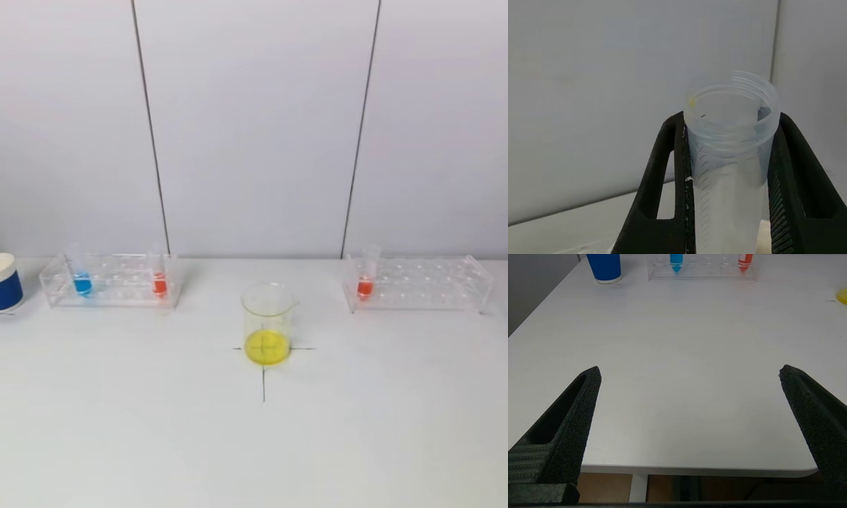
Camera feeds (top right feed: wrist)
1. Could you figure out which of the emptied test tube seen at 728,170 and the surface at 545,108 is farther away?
the surface at 545,108
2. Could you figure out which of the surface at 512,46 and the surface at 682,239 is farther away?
the surface at 512,46
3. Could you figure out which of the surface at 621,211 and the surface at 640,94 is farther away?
the surface at 621,211
